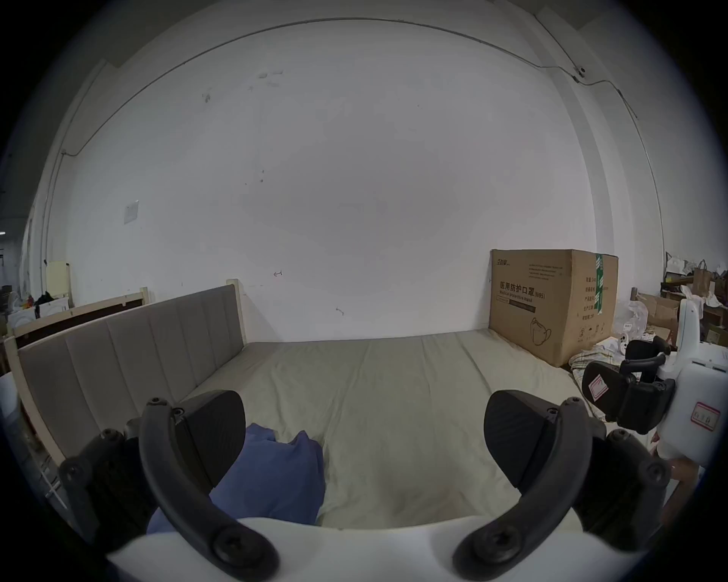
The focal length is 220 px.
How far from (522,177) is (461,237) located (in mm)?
692

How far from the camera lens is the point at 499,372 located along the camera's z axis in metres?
0.699

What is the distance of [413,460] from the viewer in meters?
0.379

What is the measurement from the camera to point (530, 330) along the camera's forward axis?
0.838 m

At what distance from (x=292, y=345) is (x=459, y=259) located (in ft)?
3.457

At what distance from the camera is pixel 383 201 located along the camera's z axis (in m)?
1.093

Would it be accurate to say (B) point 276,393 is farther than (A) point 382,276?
No

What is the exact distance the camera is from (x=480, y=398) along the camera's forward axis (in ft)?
1.860

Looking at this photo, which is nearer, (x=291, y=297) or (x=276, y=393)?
(x=276, y=393)

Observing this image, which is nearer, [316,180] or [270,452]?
[270,452]

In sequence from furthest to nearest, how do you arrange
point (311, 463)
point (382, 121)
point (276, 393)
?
point (382, 121) → point (276, 393) → point (311, 463)

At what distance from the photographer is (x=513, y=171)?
3.506 feet

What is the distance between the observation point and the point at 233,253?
3.548 feet

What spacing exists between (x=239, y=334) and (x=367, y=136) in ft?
4.363

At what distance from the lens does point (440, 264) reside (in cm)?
116.1

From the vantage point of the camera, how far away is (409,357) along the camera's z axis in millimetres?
922

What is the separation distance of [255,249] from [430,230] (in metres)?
0.978

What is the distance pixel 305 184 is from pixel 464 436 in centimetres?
127.4

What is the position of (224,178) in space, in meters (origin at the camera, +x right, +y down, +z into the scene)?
(-0.845, -0.687, 1.009)

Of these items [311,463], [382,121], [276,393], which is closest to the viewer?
[311,463]

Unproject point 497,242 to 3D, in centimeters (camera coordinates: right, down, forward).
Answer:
(82.2, -30.6, 115.1)

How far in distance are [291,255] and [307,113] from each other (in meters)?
0.899

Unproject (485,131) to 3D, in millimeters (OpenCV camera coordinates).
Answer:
(809, -1073, 1021)
